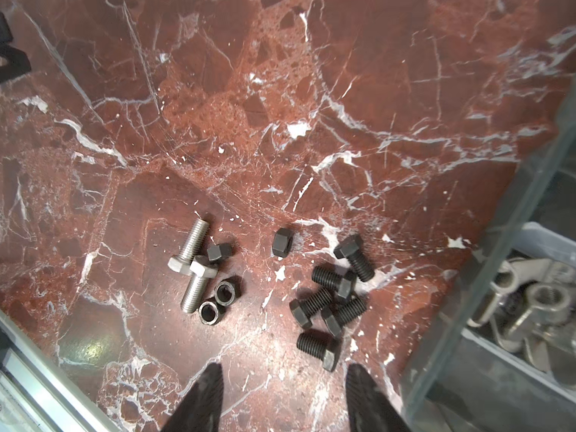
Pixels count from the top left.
Question: Horizontally in the image, which side of the gripper is the silver nut at pixel [201, 267] on?
Answer: Left

Question: Which direction in the image should the dark grey plastic organiser box at pixel [575, 213] move to be in line with the gripper? Say right or left.
Answer: Left

